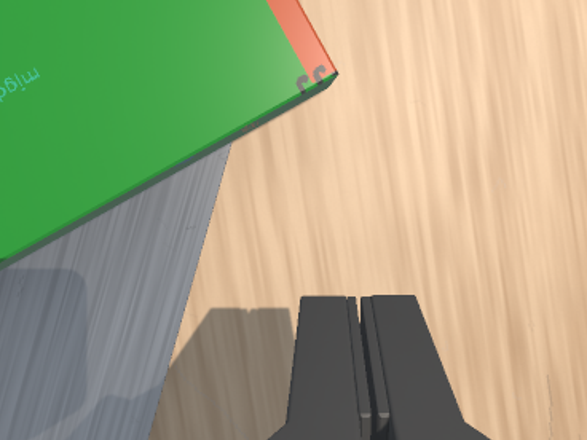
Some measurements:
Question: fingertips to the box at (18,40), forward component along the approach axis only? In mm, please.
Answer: 56 mm

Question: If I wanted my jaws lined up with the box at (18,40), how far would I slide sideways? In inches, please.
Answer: 3.4 in left

